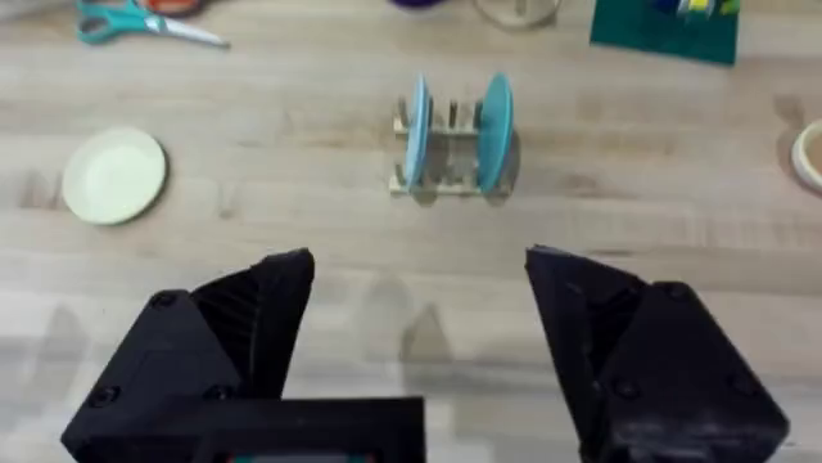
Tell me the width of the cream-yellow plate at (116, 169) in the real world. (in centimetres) approximately 11.5 centimetres
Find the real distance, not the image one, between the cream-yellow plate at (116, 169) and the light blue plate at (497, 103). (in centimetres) approximately 42.4 centimetres
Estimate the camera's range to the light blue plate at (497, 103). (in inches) approximately 17.0 inches
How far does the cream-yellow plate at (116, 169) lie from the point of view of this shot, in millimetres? approximately 526 millimetres
